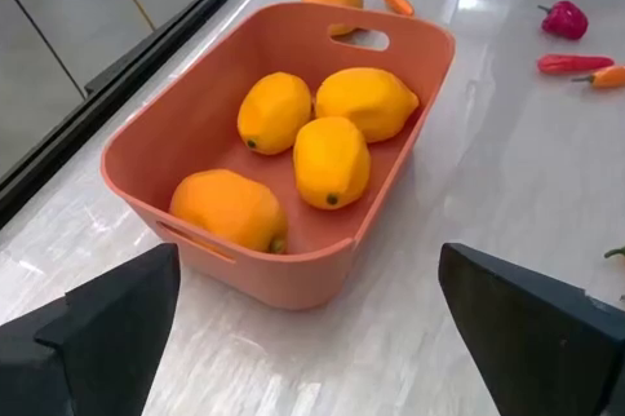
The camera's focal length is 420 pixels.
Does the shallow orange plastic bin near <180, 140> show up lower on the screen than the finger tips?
no
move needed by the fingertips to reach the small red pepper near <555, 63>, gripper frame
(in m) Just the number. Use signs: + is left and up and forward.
-0.218, 0.042, 0.257
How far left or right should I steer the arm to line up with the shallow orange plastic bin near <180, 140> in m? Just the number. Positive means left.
0.072
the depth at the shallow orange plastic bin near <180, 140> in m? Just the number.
0.273
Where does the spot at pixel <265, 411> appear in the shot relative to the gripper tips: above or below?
below
